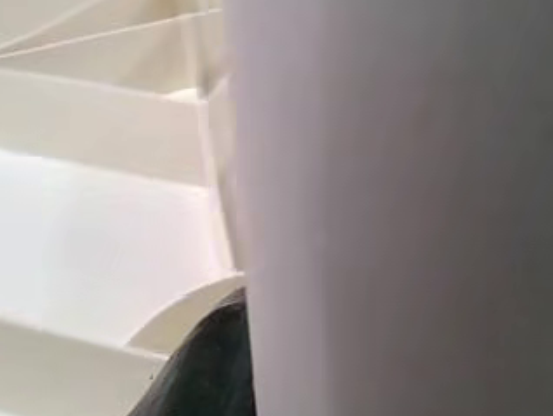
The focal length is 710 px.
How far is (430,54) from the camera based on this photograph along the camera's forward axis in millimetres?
46

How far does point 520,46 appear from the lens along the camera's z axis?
0.04 metres

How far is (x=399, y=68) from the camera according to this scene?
47 millimetres

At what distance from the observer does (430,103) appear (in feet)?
0.15

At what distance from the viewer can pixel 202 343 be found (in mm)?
71

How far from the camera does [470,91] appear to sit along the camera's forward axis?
1.79 inches
